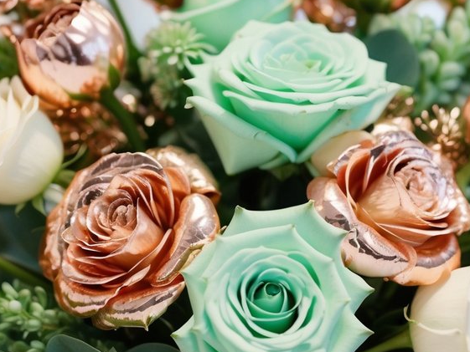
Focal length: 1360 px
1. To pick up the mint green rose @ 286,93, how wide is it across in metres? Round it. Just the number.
0.07
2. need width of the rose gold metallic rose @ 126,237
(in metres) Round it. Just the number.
0.07
